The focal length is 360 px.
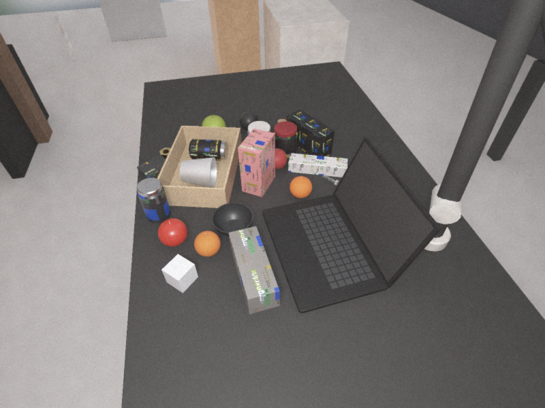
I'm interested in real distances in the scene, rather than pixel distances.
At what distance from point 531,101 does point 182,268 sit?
2174 mm

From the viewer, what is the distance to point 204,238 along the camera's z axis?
0.891m

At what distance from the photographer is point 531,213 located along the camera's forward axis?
79.12 inches

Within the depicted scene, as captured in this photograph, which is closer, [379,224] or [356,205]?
[379,224]

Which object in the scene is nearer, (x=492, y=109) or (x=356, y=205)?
(x=492, y=109)

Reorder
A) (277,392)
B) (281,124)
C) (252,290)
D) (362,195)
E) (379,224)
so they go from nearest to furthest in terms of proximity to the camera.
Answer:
(277,392) → (252,290) → (379,224) → (362,195) → (281,124)

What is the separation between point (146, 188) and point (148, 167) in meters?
0.226

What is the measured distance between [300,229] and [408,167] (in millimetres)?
449

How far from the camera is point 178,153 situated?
1.177 meters

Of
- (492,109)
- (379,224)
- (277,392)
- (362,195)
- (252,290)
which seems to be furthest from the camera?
(362,195)

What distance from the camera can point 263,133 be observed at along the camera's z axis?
1.022 meters

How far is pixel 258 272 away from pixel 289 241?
16.2cm

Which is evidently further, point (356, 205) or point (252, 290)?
point (356, 205)

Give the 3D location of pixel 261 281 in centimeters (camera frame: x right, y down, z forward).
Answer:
(-2.3, 17.1, 79.5)

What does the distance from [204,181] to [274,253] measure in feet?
1.002

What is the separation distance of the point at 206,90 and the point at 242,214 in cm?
76.5

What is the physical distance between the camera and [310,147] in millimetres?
1189

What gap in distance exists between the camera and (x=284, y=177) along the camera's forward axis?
44.71 inches

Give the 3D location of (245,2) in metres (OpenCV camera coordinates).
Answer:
(-0.172, -1.293, 2.316)

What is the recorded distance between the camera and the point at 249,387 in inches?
27.75

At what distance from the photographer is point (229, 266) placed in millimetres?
903

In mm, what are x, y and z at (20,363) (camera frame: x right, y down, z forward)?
(-1026, 649, 1470)

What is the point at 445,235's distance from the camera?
0.920 metres
